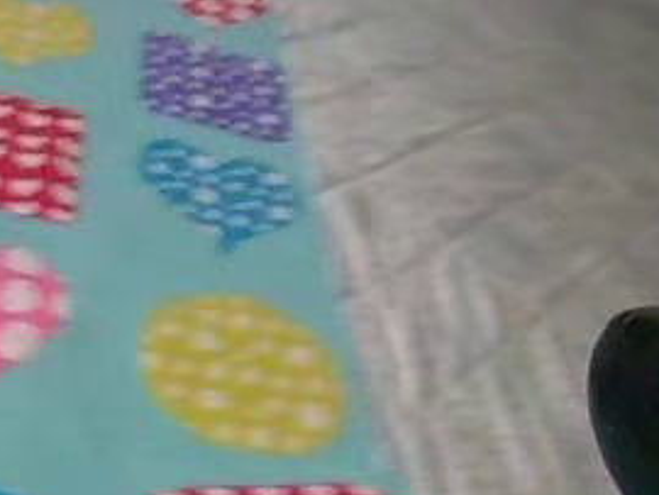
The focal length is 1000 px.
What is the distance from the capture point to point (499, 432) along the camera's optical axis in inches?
26.20

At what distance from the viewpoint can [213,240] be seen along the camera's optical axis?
69.9cm

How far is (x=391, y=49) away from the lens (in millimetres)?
1092

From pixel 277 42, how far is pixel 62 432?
0.56 m

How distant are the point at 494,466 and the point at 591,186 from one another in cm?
45.3

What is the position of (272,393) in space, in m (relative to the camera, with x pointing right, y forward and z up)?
(-0.035, 0.603, -0.090)

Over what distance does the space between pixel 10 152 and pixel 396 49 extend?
0.53 meters

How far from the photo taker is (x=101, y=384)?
0.55m

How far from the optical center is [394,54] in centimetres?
108.0

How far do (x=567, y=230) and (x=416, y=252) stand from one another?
0.20 metres

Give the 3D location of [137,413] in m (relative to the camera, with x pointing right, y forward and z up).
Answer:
(-0.107, 0.547, -0.093)

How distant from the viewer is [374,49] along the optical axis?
42.15 inches

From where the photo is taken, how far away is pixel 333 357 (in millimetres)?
655

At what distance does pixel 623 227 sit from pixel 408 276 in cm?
30.5

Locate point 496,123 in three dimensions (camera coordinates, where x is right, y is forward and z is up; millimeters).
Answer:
(170, 1051, 127)

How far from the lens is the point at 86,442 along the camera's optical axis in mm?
518

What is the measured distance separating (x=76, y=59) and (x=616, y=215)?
52.9 cm

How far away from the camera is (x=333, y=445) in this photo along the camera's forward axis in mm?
591
